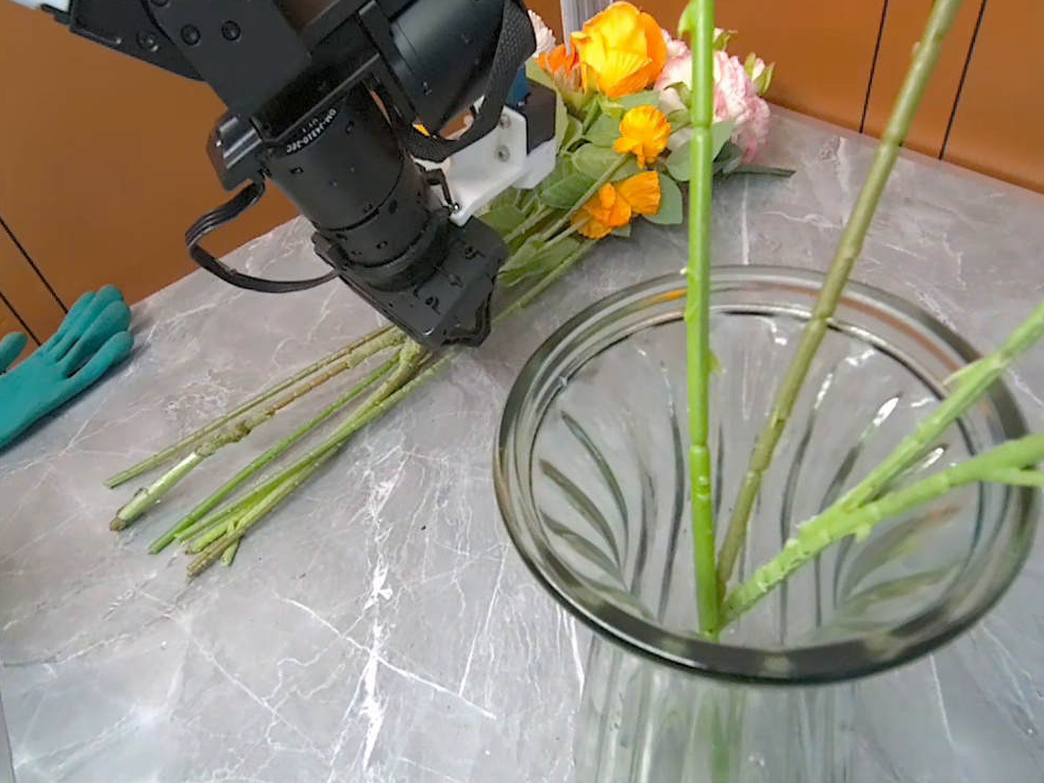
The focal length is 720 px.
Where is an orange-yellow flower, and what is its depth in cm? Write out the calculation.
Position in the image: (619, 47)
Edge pixels: (581, 63), (663, 34)
Size in the image = √((663 - 581)² + (63 - 34)²) = 87 px
Physical size ≈ 6.2 cm
Distance from the camera = focal length · physical size / size in the image = 720 · 6.2 / 87 = 51.3 cm
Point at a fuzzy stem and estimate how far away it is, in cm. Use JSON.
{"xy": [810, 335], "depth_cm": 16.1}
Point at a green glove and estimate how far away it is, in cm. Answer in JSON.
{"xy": [2, 396], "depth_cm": 55.2}
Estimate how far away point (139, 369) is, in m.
0.567
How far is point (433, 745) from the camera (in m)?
0.335
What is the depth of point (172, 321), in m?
0.601
